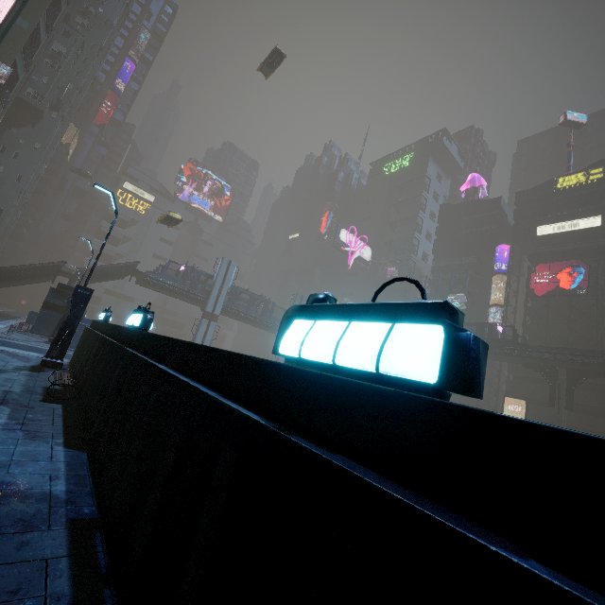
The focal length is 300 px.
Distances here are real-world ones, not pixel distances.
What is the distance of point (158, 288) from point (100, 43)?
48.9 metres

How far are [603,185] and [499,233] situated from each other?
14.5 m

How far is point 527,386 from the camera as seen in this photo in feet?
143

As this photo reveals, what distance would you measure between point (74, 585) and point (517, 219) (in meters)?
66.7

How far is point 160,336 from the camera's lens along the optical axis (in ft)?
14.6

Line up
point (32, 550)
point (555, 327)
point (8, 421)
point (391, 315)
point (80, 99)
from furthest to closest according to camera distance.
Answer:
point (80, 99)
point (555, 327)
point (8, 421)
point (32, 550)
point (391, 315)

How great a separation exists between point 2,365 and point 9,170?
182 ft

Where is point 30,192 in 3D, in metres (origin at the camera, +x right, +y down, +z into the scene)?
(-47.53, -19.26, 52.91)

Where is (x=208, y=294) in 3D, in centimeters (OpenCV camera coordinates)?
(-1327, -113, 4269)

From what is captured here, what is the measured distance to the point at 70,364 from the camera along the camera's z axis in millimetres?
11906

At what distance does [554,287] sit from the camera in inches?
1726

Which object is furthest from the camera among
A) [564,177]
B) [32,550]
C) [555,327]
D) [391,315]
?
[564,177]

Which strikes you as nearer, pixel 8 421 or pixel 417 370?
pixel 417 370

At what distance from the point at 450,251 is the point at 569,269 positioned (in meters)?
20.2

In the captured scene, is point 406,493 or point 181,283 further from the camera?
point 181,283

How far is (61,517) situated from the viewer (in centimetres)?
305

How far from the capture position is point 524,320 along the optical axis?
4531 centimetres

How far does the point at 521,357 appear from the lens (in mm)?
37344

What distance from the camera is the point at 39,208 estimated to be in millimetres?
71250

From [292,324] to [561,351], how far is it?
144ft

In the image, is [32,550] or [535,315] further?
[535,315]

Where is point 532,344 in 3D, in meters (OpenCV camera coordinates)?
(34.74, 6.35, 45.66)

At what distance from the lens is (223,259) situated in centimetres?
4294
